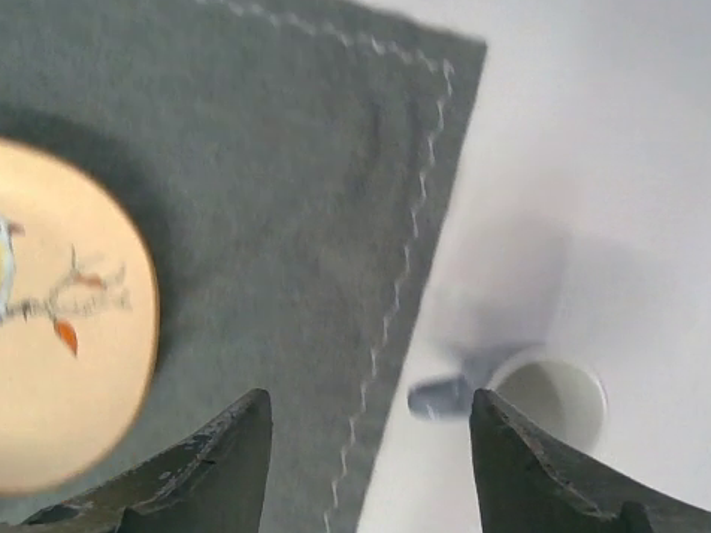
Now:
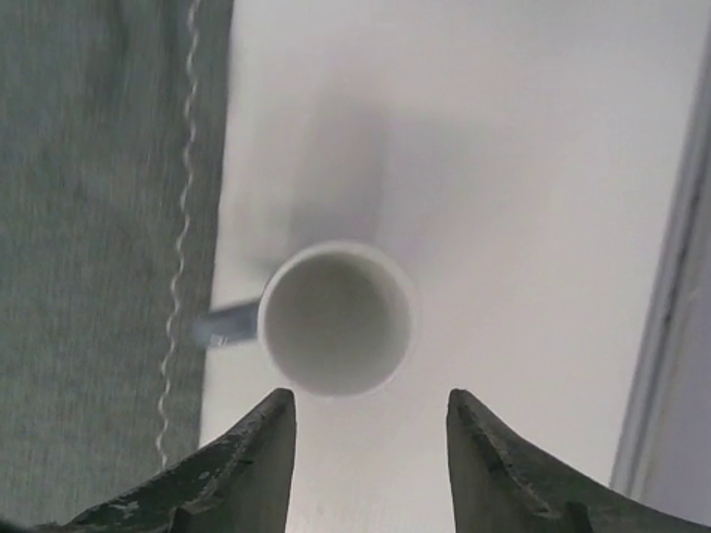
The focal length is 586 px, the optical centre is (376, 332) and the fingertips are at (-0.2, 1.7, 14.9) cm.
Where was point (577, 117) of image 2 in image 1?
out of view
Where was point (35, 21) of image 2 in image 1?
[312, 131]
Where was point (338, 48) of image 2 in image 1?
[540, 180]
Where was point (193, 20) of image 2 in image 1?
[432, 144]
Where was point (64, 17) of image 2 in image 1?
[336, 131]
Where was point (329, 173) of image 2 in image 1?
[516, 281]
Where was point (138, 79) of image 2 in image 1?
[381, 185]
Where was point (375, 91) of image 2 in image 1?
[563, 218]
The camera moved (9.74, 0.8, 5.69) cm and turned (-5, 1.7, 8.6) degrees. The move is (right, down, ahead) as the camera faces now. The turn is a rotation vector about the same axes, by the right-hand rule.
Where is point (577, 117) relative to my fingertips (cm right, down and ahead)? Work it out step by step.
Same point in image 1: out of view, so can't triangulate
Depth ≈ 34.2 cm
Right of the camera ≈ 11.8 cm
Down from the camera ≈ -12.7 cm
Offset = (right, down, depth) - fingertips = (11.8, -12.7, 34.2) - (-0.2, 1.7, 14.9) = (12.0, -14.4, 19.3) cm
Between the fingers? no
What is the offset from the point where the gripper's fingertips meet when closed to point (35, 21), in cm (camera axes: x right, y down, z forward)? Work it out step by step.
Same point in image 1: (312, 131)
Lens distortion: small
Without the rotation = (312, 131) rotated by (5, -1.7, -8.6) degrees = (257, 85)
Parallax in x = 257 - 35 = 222 px
Pixels from centre = 257 - 376 = -119 px
Depth = (focal length × move right - pixels from centre × move ahead) / parallax = (586 × 9.74 - (-119) × 5.69) / 222 = (5707.64 - (-677.11)) / 222 = 6384.75 / 222 = 28.8 cm
Right of the camera ≈ -17.1 cm
Down from the camera ≈ -15.5 cm
Offset = (right, down, depth) - fingertips = (-17.1, -15.5, 28.8) - (-0.2, 1.7, 14.9) = (-16.9, -17.2, 13.9) cm
Between the fingers? no
